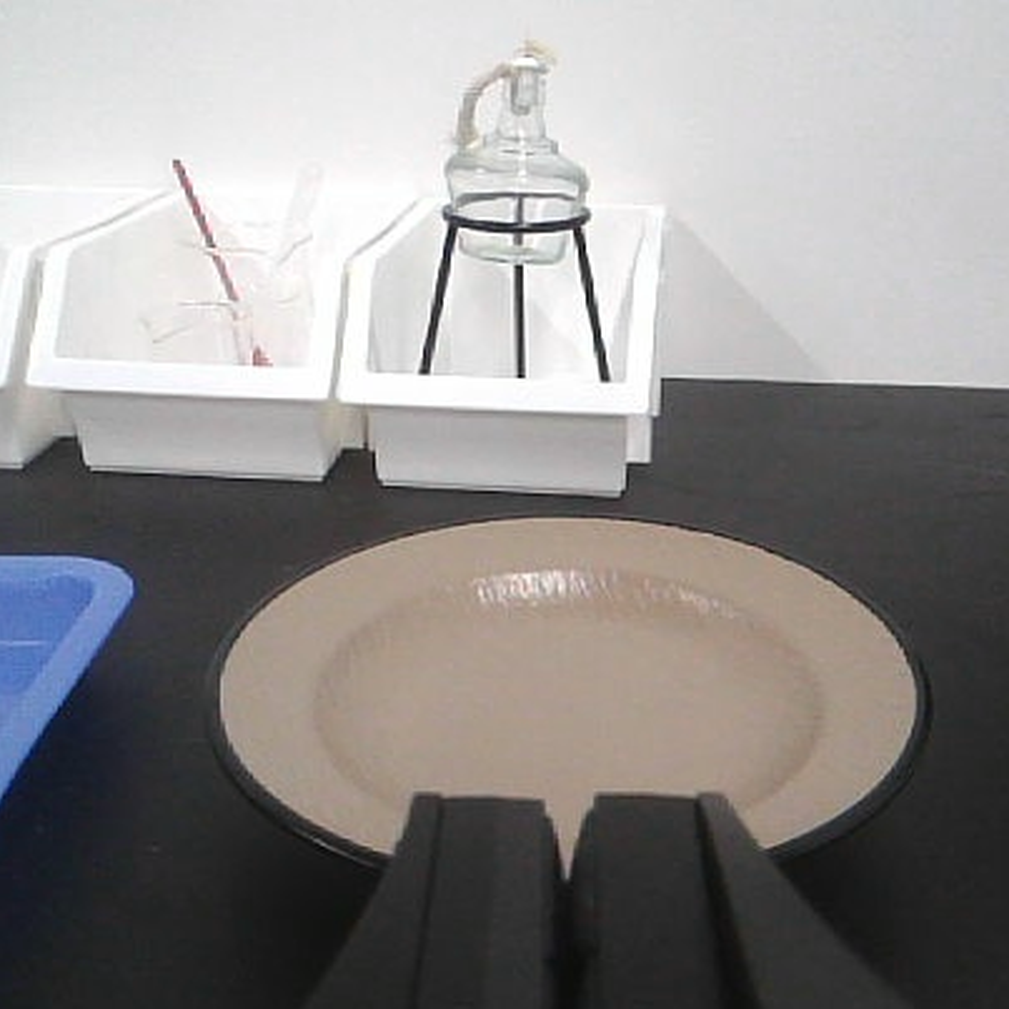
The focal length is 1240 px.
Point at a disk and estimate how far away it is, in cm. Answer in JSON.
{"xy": [569, 687], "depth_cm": 42.7}
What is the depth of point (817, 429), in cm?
73.5
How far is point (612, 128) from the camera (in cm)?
75.8
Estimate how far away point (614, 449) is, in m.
0.620
